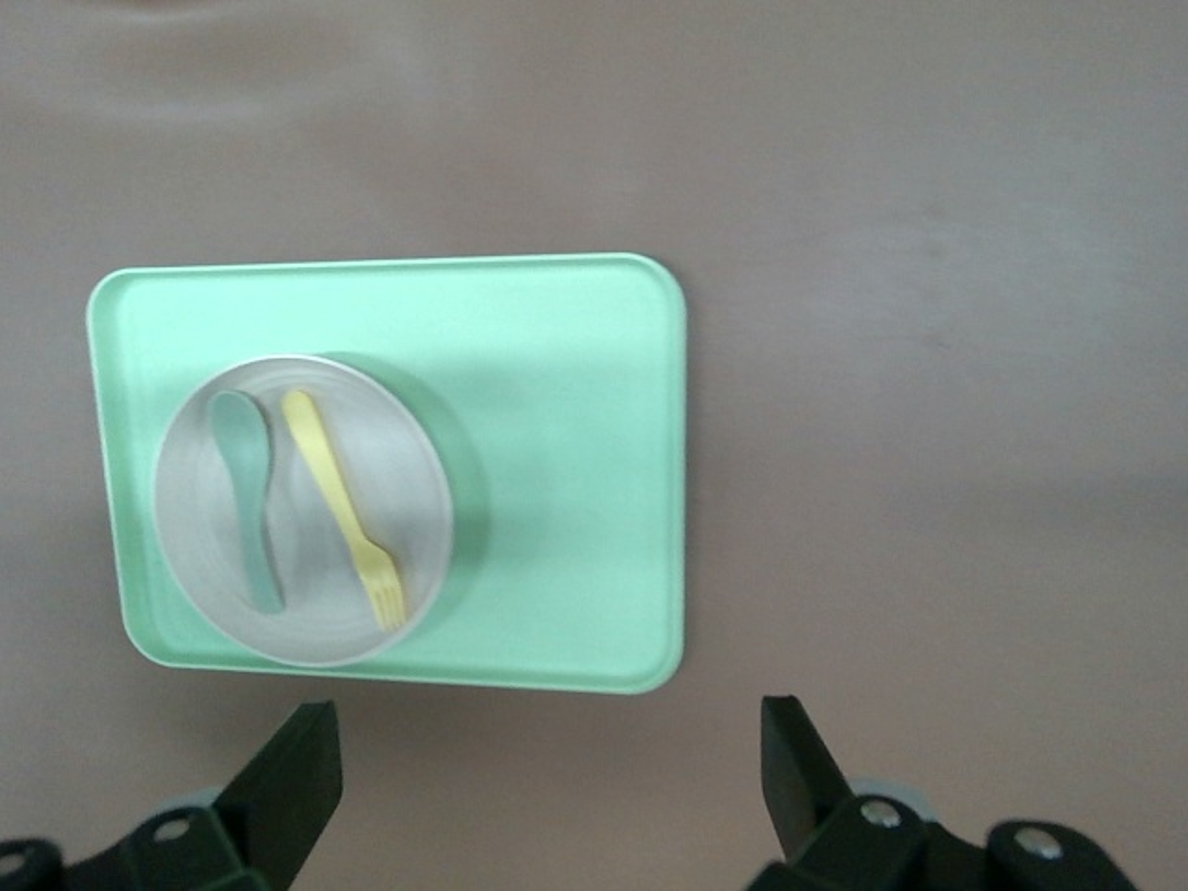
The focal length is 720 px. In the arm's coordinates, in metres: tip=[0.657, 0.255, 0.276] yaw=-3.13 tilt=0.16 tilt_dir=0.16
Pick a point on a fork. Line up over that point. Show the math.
Fork: pixel (374, 561)
Where the gripper would land: (649, 484)
Error right in the image ≈ -0.175 m
Error up in the image ≈ -0.052 m
Image right, in the arm's axes = (cos(yaw), sin(yaw)) = (cos(-3.13), sin(-3.13)) = (-1.000, -0.012)
Image up, in the arm's axes = (-sin(yaw), cos(yaw)) = (0.012, -1.000)
Move = error right × image right + error up × image up = -0.175 × (-1.000, -0.012) + (-0.052) × (0.012, -1.000) = (0.174, 0.054) m
New position = tip + move = (0.657, 0.255) + (0.174, 0.054) = (0.831, 0.309) m
Distance to move = √(0.174² + 0.054²) = 0.182 m
Lined up already (within 0.02 m)? 0.182 ≥ 0.02, so no
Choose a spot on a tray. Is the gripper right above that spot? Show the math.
Tray: pixel (539, 366)
Where the gripper would land: (649, 484)
Error right in the image ≈ -0.066 m
Error up in the image ≈ 0.070 m
Image right, in the arm's axes = (cos(yaw), sin(yaw)) = (cos(-3.13), sin(-3.13)) = (-1.000, -0.012)
Image up, in the arm's axes = (-sin(yaw), cos(yaw)) = (0.012, -1.000)
Move = error right × image right + error up × image up = -0.066 × (-1.000, -0.012) + 0.070 × (0.012, -1.000) = (0.067, -0.069) m
New position = tip + move = (0.657, 0.255) + (0.067, -0.069) = (0.724, 0.186) m
Distance to move = √(0.067² + (-0.069)²) = 0.096 m
Lined up (within 0.02 m)? 0.096 ≥ 0.02, so no
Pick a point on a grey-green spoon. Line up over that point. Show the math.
Grey-green spoon: pixel (232, 413)
Where the gripper would land: (649, 484)
Error right in the image ≈ -0.256 m
Error up in the image ≈ 0.044 m
Image right, in the arm's axes = (cos(yaw), sin(yaw)) = (cos(-3.13), sin(-3.13)) = (-1.000, -0.012)
Image up, in the arm's axes = (-sin(yaw), cos(yaw)) = (0.012, -1.000)
Move = error right × image right + error up × image up = -0.256 × (-1.000, -0.012) + 0.044 × (0.012, -1.000) = (0.257, -0.041) m
New position = tip + move = (0.657, 0.255) + (0.257, -0.041) = (0.914, 0.214) m
Distance to move = √(0.257² + (-0.041)²) = 0.260 m
Lined up already (within 0.02 m)? 0.260 ≥ 0.02, so no
